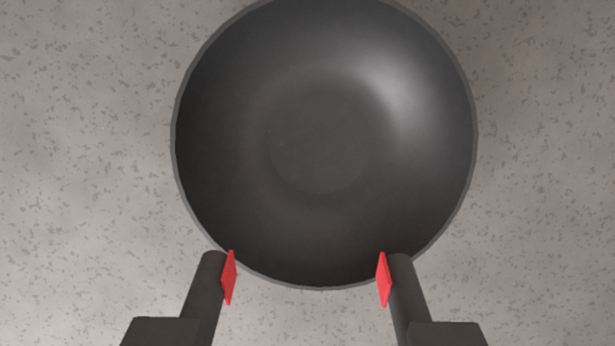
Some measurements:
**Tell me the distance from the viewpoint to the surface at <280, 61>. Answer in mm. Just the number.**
205

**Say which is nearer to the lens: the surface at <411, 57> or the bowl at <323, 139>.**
surface at <411, 57>

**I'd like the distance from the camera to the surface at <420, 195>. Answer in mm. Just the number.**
216

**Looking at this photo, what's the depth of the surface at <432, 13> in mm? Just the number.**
215

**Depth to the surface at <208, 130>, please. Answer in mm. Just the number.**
203

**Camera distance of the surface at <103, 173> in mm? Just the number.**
238

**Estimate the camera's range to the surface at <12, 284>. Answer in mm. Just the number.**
259

